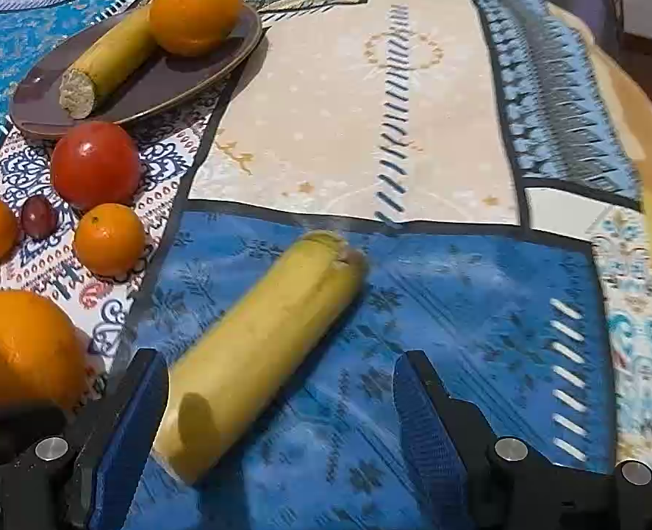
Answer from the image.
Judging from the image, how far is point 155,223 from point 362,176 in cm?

Close to 10.6 cm.

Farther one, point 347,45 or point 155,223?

Probably point 347,45.

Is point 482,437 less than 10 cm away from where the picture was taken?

yes

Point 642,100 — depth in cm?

Close to 30.0 cm.

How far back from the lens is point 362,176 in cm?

The camera is 22.4 cm from point 362,176.

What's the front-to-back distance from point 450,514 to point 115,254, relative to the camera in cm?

Close to 11.4 cm.

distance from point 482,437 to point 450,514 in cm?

Close to 1.6 cm.

